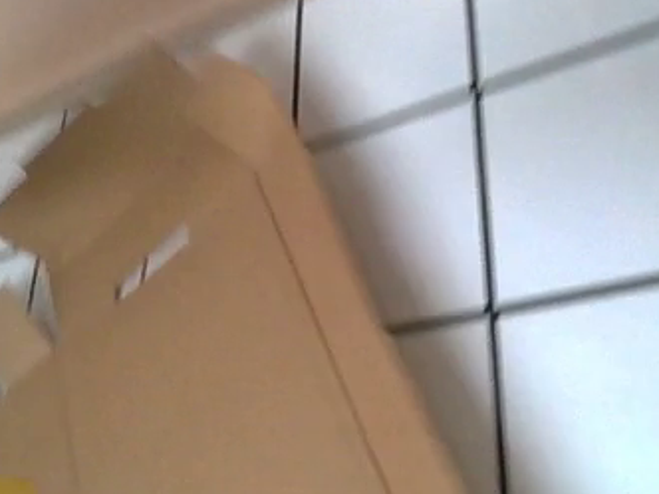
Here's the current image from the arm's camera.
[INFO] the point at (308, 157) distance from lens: 37 centimeters.
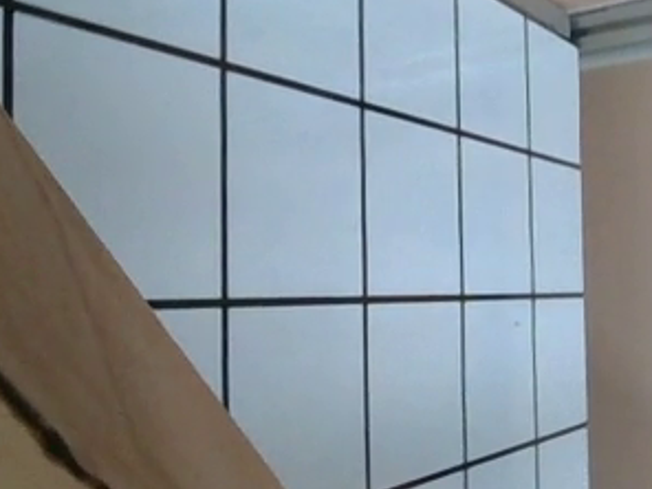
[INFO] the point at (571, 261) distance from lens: 66 centimeters.
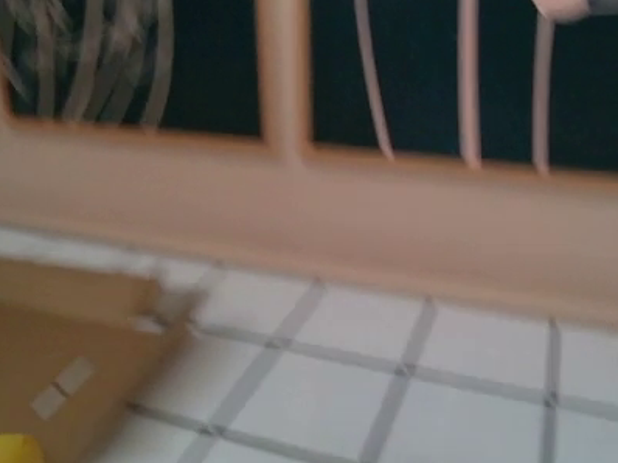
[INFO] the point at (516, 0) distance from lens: 44 centimeters.
